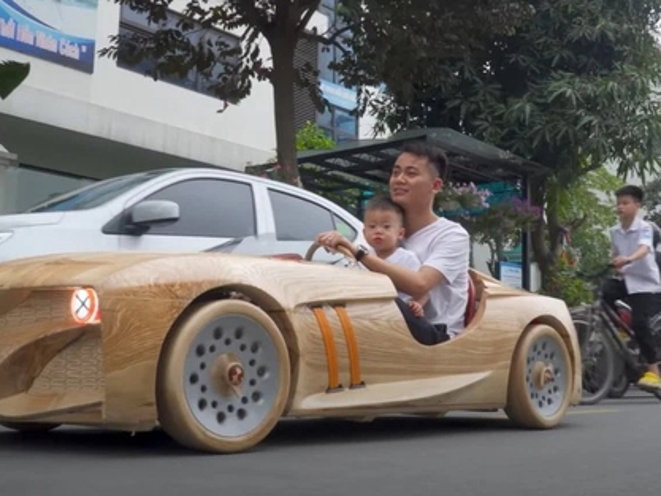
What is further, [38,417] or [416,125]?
[416,125]

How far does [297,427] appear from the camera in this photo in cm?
533

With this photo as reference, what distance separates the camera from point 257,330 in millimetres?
4005

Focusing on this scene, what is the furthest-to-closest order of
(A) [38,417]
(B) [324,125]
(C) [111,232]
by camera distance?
(B) [324,125]
(C) [111,232]
(A) [38,417]

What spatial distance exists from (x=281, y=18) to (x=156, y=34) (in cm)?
204

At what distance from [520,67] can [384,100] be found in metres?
2.35

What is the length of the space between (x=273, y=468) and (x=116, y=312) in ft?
2.44

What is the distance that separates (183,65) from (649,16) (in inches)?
336

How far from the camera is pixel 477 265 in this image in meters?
21.5

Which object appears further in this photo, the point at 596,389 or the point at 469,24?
the point at 469,24

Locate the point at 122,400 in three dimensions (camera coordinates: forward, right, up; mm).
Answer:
(3586, -694, -508)

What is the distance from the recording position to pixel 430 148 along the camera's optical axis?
17.4 feet

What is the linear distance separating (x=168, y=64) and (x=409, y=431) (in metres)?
8.23

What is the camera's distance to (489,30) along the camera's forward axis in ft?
41.5

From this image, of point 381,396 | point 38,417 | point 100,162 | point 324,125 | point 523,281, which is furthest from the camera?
point 324,125

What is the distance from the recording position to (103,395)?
3574 millimetres

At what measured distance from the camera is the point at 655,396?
9.29 meters

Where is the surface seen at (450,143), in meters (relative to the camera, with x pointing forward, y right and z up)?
(13.68, 1.53, 1.33)

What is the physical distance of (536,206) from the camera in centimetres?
1649

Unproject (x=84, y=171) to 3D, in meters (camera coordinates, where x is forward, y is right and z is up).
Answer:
(21.28, -4.87, 1.51)

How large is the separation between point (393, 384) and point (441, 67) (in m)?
11.0

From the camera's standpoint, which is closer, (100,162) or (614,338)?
(614,338)

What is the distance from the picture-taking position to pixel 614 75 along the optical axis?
16.4m
